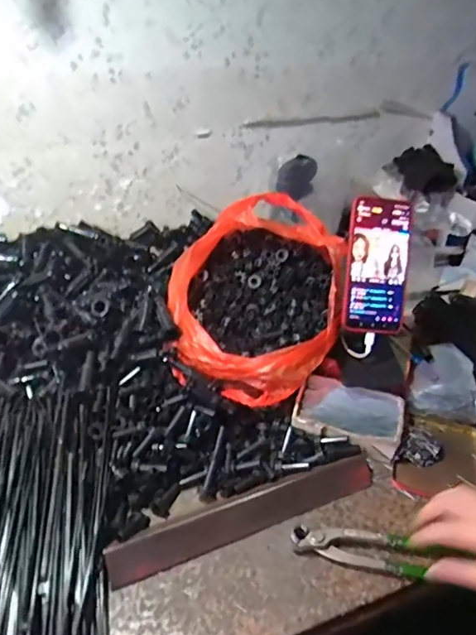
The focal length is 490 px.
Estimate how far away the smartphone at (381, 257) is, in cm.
60.6
